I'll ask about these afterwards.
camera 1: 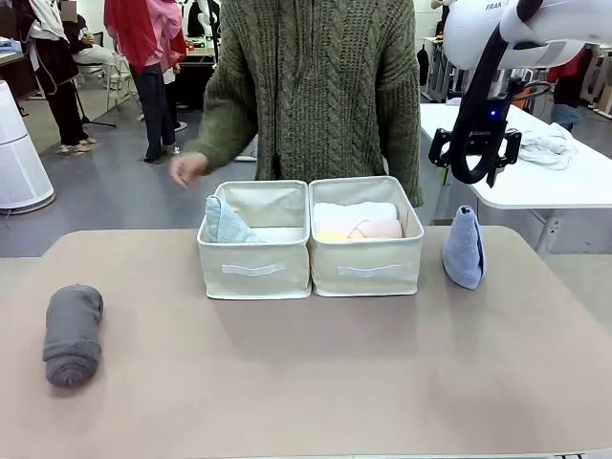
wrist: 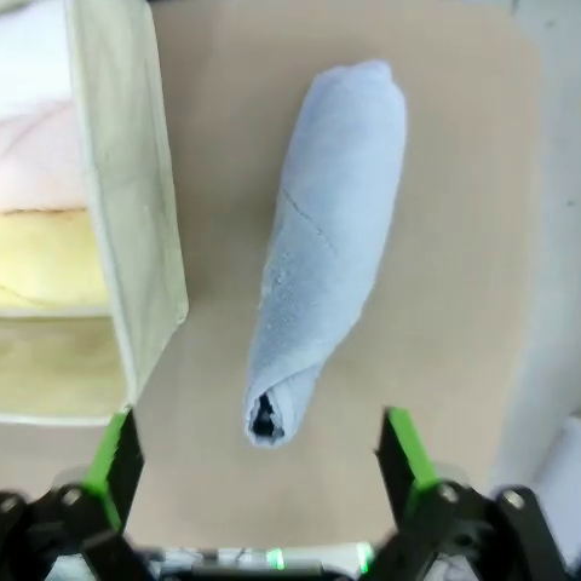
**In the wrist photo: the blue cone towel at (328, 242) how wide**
Around 62 mm

